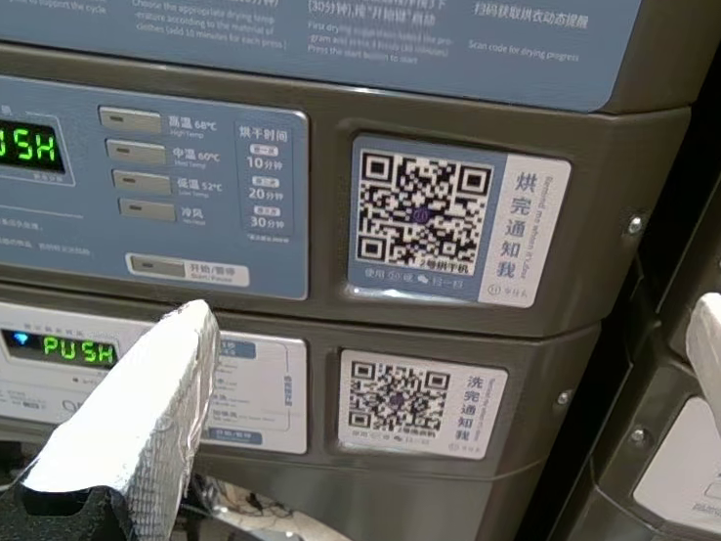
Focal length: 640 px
Side to side, the width of the QR sticker located at (420, 194) is about 6.2cm.
From where the picture was taken, the QR sticker located at (420, 194) is about 30.1cm away.
